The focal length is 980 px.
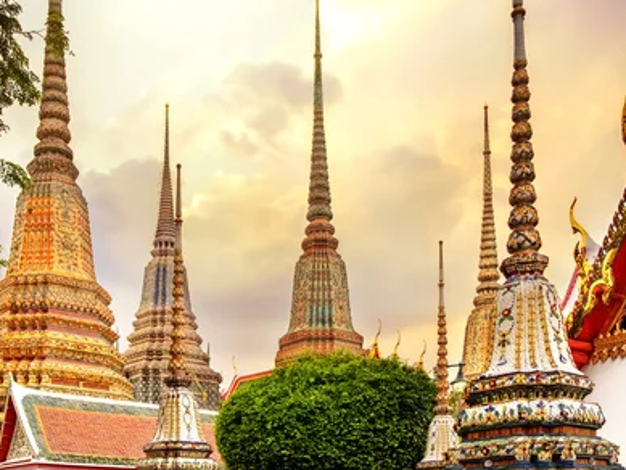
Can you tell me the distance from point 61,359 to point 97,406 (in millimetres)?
3881

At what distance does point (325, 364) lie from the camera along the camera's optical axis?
2350cm

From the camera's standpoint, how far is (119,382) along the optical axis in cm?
3268

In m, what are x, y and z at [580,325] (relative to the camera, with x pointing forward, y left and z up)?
(11.68, -3.11, -1.06)

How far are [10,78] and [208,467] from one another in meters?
6.80

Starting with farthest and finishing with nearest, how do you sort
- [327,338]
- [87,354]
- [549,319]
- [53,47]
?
1. [327,338]
2. [87,354]
3. [53,47]
4. [549,319]

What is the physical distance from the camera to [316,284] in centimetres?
4073

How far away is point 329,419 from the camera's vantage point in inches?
863

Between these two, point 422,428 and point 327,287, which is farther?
point 327,287

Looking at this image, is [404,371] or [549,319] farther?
[404,371]

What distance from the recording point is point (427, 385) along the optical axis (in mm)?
23223

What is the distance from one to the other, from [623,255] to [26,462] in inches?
711

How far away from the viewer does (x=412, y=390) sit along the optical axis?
22705 mm

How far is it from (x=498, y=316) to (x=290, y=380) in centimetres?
1606

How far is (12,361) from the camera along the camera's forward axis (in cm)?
3091

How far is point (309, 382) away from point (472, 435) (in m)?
15.7

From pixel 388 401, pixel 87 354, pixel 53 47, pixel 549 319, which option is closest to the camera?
pixel 549 319

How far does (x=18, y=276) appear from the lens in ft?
106

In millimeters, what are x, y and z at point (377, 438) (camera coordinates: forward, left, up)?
(21925, -1406, -4470)

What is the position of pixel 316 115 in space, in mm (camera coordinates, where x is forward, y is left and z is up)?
(44943, -146, 5506)

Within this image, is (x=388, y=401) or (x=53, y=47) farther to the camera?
(x=388, y=401)

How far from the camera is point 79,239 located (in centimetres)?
3403

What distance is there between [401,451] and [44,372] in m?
13.2
